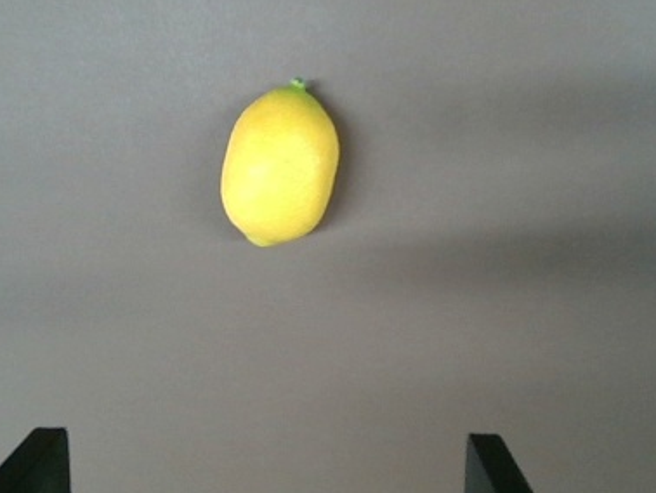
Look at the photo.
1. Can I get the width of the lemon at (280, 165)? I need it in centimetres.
6.0 cm wide.
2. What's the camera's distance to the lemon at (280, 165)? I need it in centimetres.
Its depth is about 35.2 cm.
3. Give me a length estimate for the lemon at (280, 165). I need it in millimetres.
Probably 94 mm.
